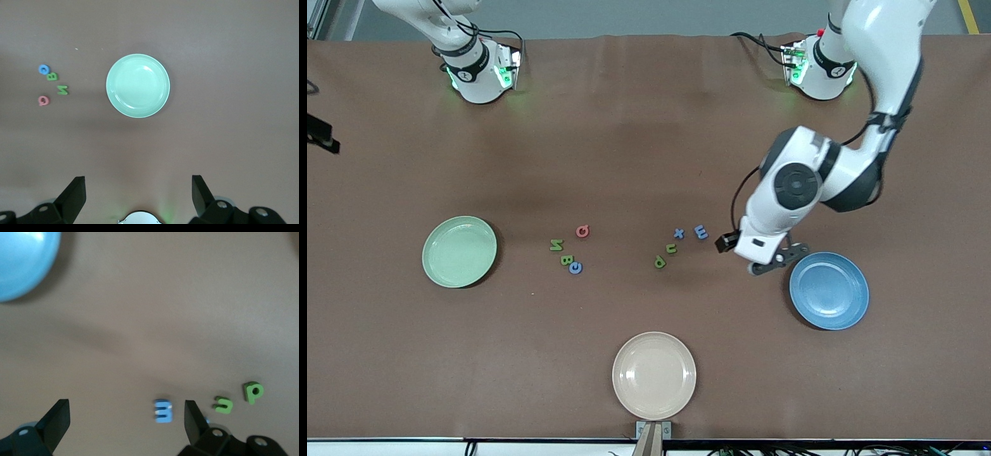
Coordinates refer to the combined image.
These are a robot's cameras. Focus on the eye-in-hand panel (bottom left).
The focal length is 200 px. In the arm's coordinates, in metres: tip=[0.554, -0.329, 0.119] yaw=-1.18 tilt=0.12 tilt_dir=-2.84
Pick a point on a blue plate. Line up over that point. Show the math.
Blue plate: at (11, 254)
Going straight down, the gripper lands at: (133, 361)
Offset right in the picture ~ -0.152 m
Offset up in the picture ~ 0.150 m
Picture right, in the arm's axes = (cos(yaw), sin(yaw)) = (cos(-1.18), sin(-1.18)) = (0.381, -0.925)
Picture up, in the arm's axes = (-sin(yaw), cos(yaw)) = (0.925, 0.381)
Move = offset right * picture right + offset up * picture up = -0.152 * (0.381, -0.925) + 0.150 * (0.925, 0.381) = (0.081, 0.198) m
Target = tip + move = (0.554, -0.329) + (0.081, 0.198) = (0.635, -0.131) m
Distance to move = sqrt(0.081**2 + 0.198**2) = 0.214 m
Already lined up (within 0.02 m)? 0.214 >= 0.02, so no
